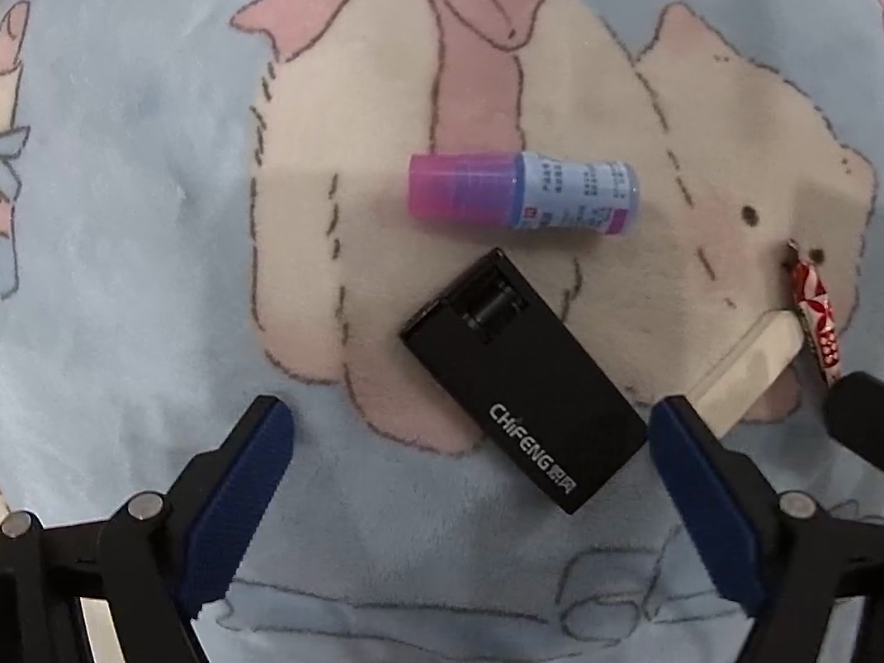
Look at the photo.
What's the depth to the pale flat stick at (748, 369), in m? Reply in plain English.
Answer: The pale flat stick at (748, 369) appears at a camera distance of 0.132 m.
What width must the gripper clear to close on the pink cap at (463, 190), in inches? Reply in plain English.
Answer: The pink cap at (463, 190) has a width of 0.6 in.
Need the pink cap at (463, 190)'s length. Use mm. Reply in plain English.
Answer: The estimated length of the pink cap at (463, 190) is 25 mm.
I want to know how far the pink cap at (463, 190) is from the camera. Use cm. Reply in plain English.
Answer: The depth of the pink cap at (463, 190) is 11.7 cm.
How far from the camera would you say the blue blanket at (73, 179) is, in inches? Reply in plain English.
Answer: Relative to the camera, the blue blanket at (73, 179) sits at a depth of 4.2 in.
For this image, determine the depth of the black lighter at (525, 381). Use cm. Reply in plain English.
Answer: Seen from the camera, the black lighter at (525, 381) lies at a depth of 12.0 cm.
